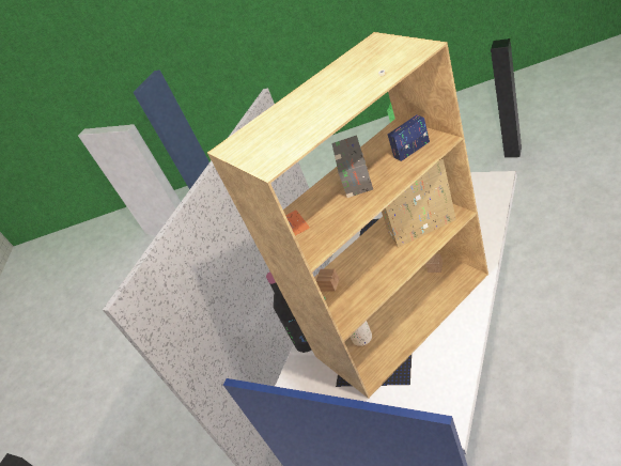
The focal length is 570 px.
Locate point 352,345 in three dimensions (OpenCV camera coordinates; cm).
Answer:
(12.0, 32.5, 165.9)

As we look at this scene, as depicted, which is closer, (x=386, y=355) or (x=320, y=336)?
(x=320, y=336)

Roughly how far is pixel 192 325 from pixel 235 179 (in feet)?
2.418

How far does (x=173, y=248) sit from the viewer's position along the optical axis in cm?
168.2

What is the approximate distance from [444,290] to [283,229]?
0.728 meters

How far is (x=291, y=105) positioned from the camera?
124.8 centimetres

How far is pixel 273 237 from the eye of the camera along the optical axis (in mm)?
1246

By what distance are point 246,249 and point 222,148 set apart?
0.846 metres

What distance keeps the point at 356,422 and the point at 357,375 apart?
0.149m

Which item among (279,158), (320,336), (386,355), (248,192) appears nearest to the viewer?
(279,158)

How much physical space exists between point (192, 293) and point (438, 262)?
29.73 inches

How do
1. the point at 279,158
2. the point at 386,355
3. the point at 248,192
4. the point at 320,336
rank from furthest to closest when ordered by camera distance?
the point at 386,355 > the point at 320,336 > the point at 248,192 > the point at 279,158

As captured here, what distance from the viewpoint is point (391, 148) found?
1389 mm

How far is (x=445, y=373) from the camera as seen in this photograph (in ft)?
4.934

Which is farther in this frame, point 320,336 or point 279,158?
point 320,336

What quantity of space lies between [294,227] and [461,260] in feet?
2.150

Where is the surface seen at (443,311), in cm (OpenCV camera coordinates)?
(37.9, 22.5, 164.5)

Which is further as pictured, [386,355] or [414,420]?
[386,355]

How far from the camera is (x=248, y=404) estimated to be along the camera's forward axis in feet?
4.848

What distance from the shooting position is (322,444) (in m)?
1.493

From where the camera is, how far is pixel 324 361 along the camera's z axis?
1.635 metres

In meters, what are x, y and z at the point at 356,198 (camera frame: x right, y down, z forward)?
(0.107, -0.082, 1.342)

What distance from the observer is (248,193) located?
118.1 centimetres
